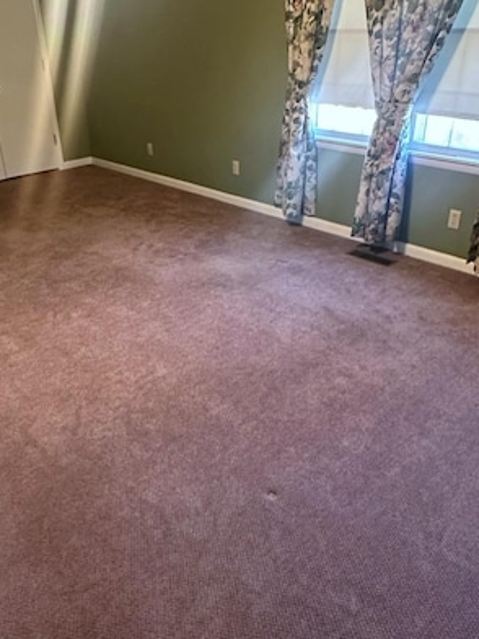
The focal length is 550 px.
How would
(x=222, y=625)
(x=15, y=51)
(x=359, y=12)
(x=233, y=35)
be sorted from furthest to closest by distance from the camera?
(x=15, y=51)
(x=233, y=35)
(x=359, y=12)
(x=222, y=625)

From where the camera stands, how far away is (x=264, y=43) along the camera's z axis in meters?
4.03

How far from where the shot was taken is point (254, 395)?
2.41 metres

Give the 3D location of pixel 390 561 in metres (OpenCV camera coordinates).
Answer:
(0.45, 0.73, 1.71)

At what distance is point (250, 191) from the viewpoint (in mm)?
4568

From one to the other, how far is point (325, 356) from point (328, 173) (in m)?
1.77

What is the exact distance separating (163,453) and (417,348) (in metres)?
1.38

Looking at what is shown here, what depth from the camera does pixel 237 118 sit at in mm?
4438

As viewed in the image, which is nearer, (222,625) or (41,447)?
(222,625)

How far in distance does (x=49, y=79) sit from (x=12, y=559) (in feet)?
17.0

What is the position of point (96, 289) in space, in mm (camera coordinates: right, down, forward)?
(-885, -185, 3338)

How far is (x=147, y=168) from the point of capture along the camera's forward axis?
5473 mm

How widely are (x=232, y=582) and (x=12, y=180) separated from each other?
16.7 ft

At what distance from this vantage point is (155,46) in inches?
192

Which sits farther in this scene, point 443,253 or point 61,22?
point 61,22

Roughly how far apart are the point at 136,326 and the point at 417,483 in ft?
5.27

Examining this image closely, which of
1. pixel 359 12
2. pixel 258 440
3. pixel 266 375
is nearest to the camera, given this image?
pixel 258 440

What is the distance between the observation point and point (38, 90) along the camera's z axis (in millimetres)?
5513

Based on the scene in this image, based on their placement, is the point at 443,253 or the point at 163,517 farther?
the point at 443,253

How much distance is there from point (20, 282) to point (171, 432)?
180 centimetres

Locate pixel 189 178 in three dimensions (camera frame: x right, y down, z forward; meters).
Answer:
(-0.47, -1.28, 5.04)

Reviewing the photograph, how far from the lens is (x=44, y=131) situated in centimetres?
569

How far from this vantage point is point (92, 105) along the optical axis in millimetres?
5818
